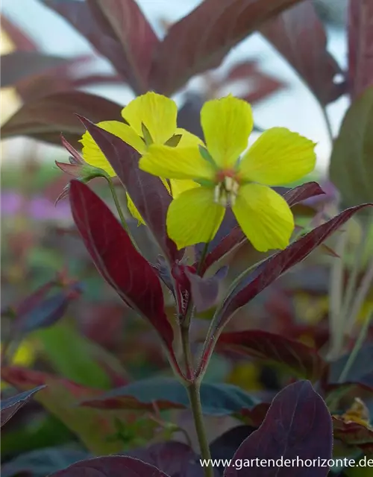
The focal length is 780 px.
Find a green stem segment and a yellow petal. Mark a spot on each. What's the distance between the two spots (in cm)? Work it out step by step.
Green stem segment: at (121, 212), depth: about 10.9 cm
Yellow petal: at (176, 163), depth: about 10.1 cm
Gap across the image: about 1.0 cm
Depth gap = 10.9 - 10.1 = 0.8 cm
Distance = sqrt(gap across the image^2 + depth gap^2) = sqrt(1.0^2 + 0.8^2) = 1.3 cm
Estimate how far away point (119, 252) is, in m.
0.104
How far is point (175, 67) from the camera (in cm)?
17.8
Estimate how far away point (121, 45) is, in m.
0.185
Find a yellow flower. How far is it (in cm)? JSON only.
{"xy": [232, 177], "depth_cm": 10.7}
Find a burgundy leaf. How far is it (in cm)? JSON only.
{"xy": [118, 259], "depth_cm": 10.5}
